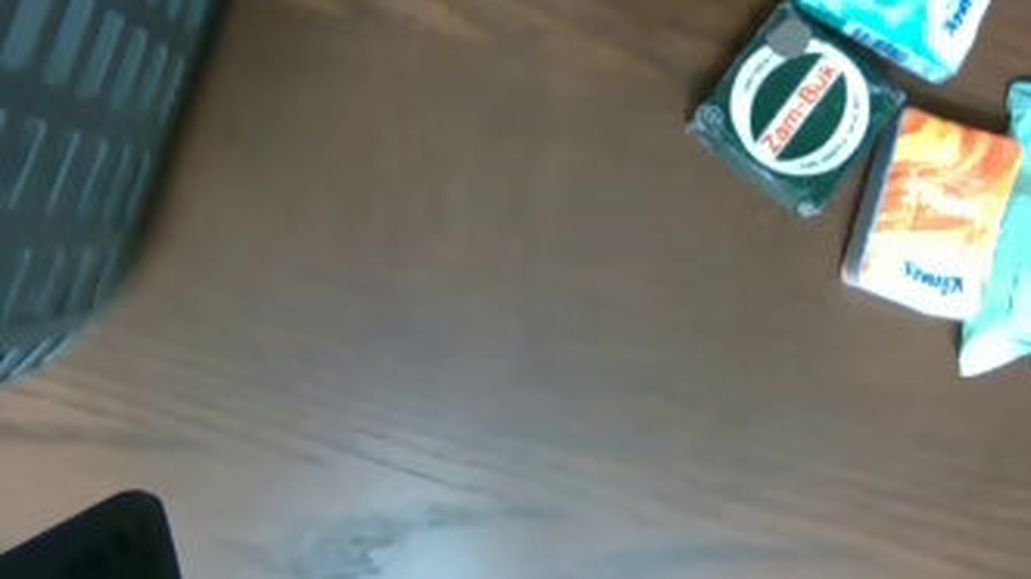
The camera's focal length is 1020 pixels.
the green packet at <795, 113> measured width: 63 mm
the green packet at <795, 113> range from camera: 402 mm
